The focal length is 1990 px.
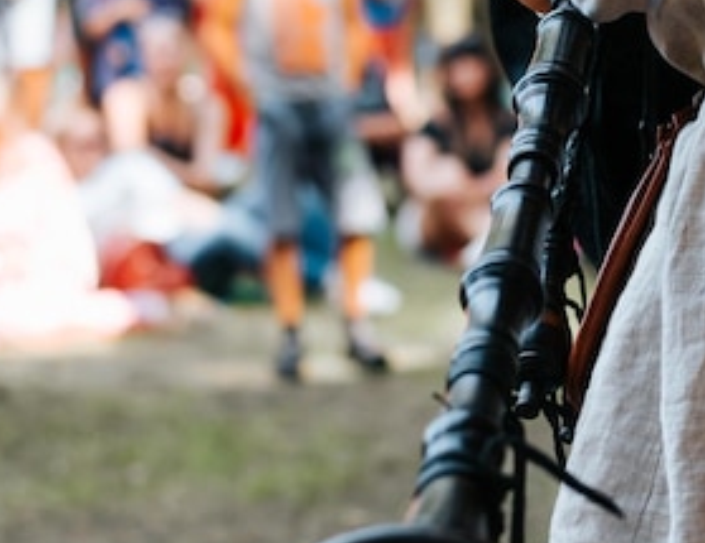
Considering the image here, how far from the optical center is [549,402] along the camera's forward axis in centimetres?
173

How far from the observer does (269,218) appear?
7929mm

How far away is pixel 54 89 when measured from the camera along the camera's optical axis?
10.3m

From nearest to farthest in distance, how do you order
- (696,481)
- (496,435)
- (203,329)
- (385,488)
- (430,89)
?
(496,435) → (696,481) → (385,488) → (203,329) → (430,89)

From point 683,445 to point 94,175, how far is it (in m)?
8.34

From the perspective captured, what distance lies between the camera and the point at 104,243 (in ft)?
30.4

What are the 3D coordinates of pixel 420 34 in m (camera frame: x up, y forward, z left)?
(1.37, 11.50, -0.39)

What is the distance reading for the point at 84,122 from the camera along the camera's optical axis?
32.4 ft

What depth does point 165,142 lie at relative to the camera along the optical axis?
9.98 metres

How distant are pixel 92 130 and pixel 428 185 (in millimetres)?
1718

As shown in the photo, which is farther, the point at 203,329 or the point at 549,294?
the point at 203,329

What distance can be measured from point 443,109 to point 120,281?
1.90 m

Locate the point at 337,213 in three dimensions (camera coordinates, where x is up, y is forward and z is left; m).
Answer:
(0.23, 8.06, 0.06)

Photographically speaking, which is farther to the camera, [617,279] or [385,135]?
[385,135]

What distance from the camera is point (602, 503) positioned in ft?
4.63

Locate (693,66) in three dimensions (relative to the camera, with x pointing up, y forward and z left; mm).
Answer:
(174, 1689, -290)

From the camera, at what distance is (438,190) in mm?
10197

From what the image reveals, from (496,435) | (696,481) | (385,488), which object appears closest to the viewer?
(496,435)

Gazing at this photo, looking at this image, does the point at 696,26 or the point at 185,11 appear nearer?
the point at 696,26

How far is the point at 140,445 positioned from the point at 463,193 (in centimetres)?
401

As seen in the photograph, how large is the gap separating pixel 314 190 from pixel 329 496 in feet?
11.6

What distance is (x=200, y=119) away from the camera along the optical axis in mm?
10037

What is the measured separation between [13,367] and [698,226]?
6771 millimetres
